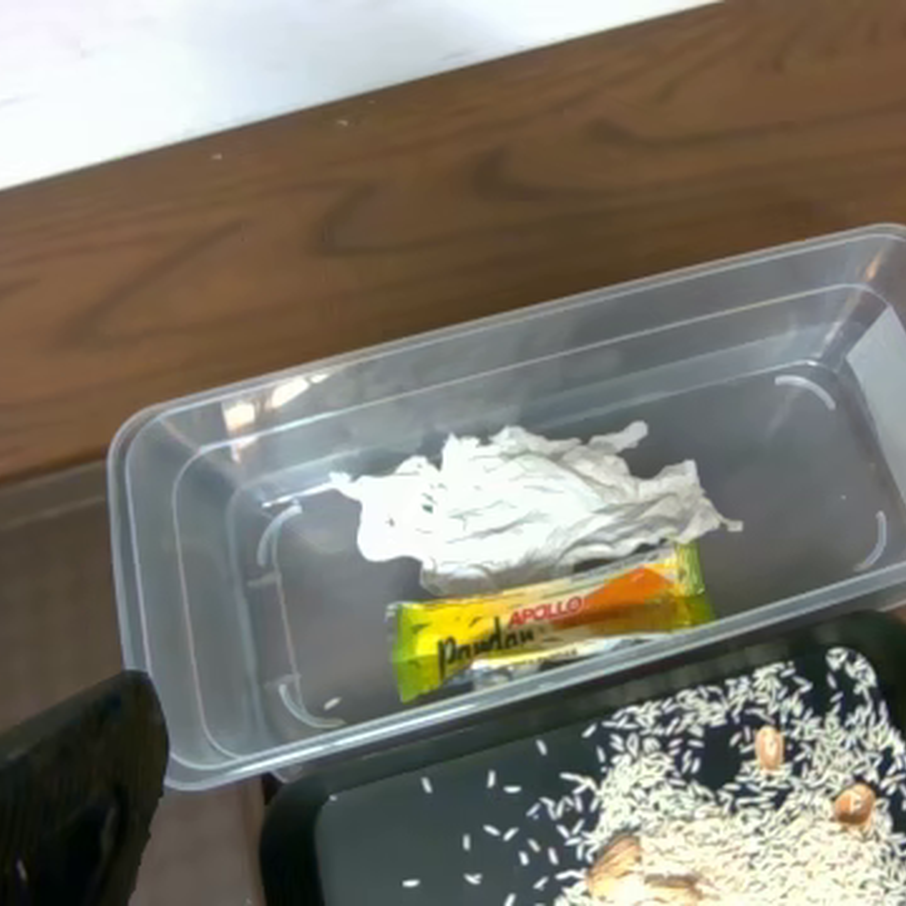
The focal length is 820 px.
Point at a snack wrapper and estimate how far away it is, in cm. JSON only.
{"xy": [481, 640], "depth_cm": 33.8}
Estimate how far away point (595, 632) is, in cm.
34.1
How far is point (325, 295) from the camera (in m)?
0.429
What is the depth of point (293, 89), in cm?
46.0
